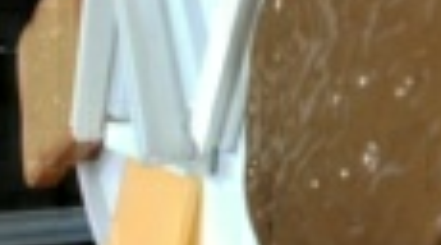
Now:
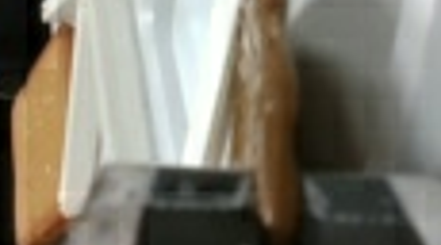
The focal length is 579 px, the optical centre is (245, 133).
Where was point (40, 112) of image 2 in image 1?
[47, 46]
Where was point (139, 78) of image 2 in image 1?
out of view
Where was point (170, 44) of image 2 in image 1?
out of view
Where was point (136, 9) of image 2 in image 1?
out of view
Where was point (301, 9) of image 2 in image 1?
out of view
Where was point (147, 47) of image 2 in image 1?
out of view
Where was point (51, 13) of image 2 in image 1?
out of view
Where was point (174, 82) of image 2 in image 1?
out of view
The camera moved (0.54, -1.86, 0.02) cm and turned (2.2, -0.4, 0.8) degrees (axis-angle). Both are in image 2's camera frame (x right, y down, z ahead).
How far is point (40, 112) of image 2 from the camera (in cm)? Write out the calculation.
In image 1: (47, 46)
Lens distortion: small
Corrected for the turn = (47, 46) rotated by (-2.2, 0.4, -0.8) degrees = (51, 72)
Disparity in y = 72 − 112 = -40 px
Pixels from centre = 72 − 133 = -61 px
Depth = (focal length × move down − pixels from centre × move ahead) ÷ disparity = (579 × (-1.86) − (-61) × 0.02) ÷ (-40) = (-1076.94 − (-1.22)) ÷ (-40) = -1075.72 ÷ (-40) = 26.9 cm
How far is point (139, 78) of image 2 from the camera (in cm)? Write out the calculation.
In image 1: out of view, so can't triangulate
Depth by eye ≈ 15.3 cm
